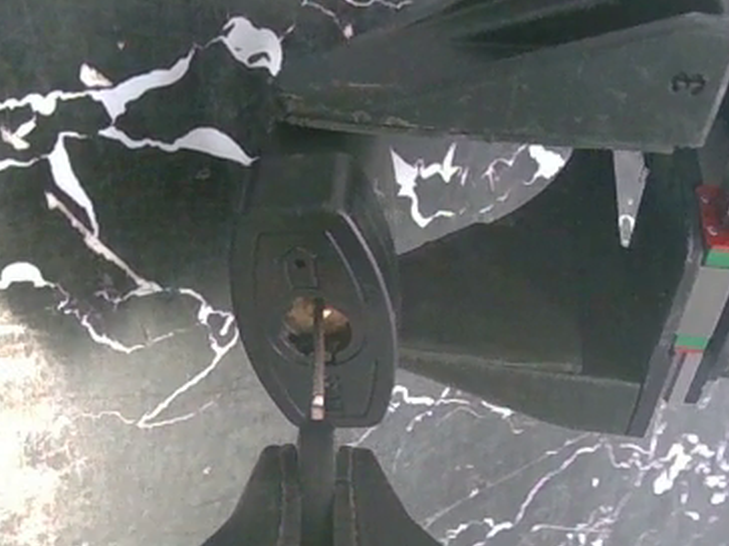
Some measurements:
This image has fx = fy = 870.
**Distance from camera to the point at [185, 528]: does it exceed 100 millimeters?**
yes

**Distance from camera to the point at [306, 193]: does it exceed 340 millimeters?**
no

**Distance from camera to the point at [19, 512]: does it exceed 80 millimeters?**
yes

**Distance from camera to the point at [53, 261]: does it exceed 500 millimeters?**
no

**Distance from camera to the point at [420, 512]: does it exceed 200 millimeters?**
yes

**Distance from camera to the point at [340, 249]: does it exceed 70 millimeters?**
yes

